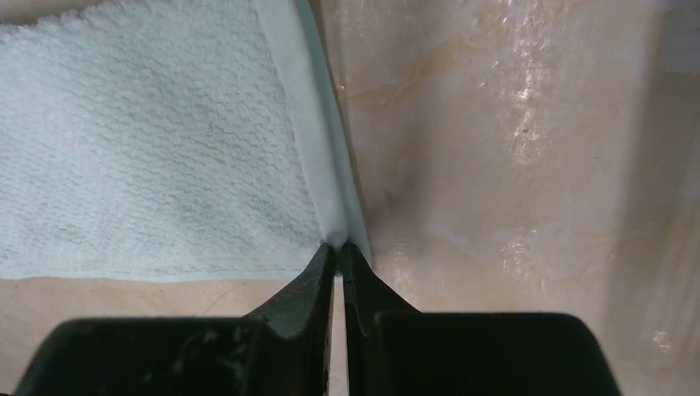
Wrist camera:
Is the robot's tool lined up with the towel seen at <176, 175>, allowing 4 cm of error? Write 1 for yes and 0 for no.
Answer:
0
